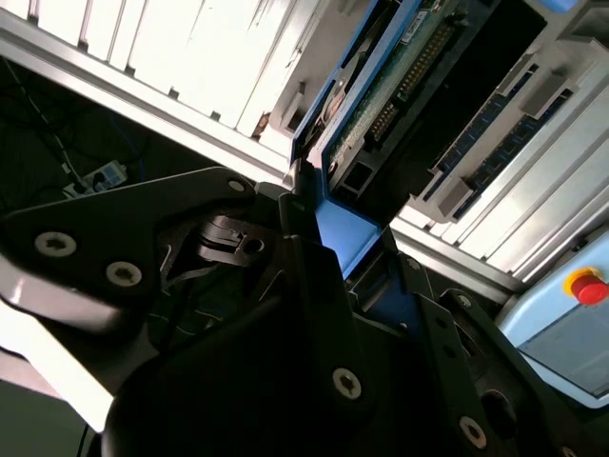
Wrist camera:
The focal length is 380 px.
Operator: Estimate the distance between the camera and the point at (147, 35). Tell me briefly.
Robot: Around 30.3 cm.
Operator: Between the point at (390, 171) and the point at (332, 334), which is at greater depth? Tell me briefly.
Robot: My answer is the point at (390, 171).
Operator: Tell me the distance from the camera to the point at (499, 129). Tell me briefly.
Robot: Looks like 33.2 cm.
